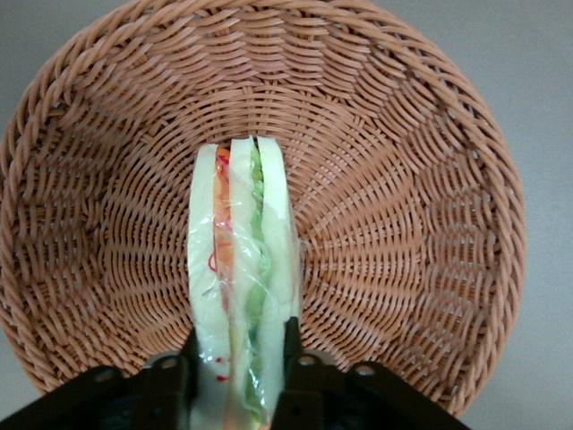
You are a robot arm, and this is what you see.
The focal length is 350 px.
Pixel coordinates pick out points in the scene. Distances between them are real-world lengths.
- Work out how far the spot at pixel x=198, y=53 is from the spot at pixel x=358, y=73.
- ~3.5 inches
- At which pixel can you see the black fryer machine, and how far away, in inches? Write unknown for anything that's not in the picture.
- unknown
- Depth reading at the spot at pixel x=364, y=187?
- ~8.6 inches
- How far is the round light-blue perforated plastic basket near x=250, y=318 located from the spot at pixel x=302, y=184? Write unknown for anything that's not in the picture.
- unknown
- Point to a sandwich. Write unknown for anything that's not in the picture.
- x=241, y=288
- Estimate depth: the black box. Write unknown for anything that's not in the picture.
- unknown
